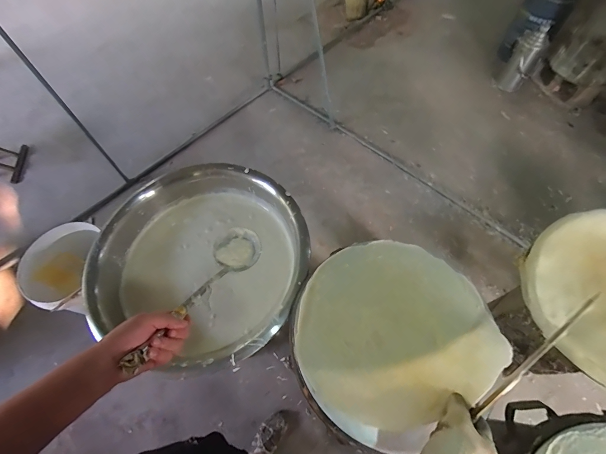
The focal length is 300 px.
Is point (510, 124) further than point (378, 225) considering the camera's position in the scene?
Yes

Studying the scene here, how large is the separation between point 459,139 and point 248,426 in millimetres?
2093

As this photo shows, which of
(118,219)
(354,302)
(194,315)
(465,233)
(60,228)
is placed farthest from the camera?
(465,233)

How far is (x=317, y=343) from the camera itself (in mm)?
589

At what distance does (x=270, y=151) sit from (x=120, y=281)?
1.382 metres

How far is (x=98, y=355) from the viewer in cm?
35.1

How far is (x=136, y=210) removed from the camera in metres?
0.879

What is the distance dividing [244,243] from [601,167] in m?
2.501

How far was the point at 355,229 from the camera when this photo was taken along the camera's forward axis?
5.578 feet

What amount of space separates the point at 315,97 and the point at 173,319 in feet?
6.521

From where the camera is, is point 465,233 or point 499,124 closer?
point 465,233

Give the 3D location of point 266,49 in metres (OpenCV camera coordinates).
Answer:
(-0.263, -1.284, 2.168)

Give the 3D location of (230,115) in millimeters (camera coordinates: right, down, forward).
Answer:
(-523, -812, 2173)

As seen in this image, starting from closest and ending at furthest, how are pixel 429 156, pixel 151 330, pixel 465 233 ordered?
pixel 151 330
pixel 465 233
pixel 429 156

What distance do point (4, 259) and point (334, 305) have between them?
217.5 cm

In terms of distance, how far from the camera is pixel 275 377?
1310 millimetres

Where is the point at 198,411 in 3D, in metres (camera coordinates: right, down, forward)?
(-0.449, 0.792, 1.285)

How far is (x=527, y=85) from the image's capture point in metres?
2.219

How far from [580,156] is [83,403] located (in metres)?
2.842

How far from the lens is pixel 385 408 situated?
19.34 inches

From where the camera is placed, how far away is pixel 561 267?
0.617 metres

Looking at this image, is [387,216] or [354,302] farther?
[387,216]

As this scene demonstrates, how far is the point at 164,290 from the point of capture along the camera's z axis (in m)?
0.838
